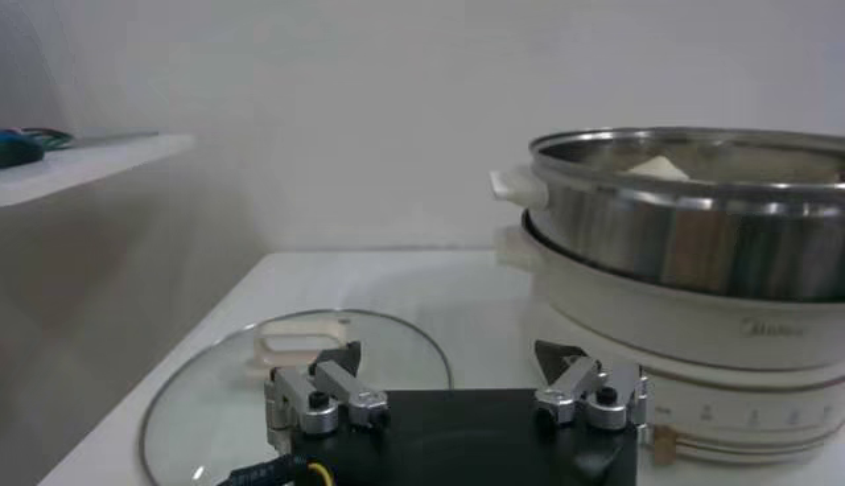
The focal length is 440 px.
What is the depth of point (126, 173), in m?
0.73
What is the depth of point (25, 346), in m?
0.86
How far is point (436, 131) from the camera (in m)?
0.69
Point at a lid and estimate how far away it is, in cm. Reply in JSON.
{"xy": [203, 432], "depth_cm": 37.3}
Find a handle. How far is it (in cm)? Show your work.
Pixel: (518, 186)
Endpoints: (491, 187), (547, 187)
Size in pixels = 547 − 491 = 56 px
Real size ≈ 4.7 cm
Depth = focal length × real size / size in pixels = 440 × 4.7 / 56 = 36.9 cm
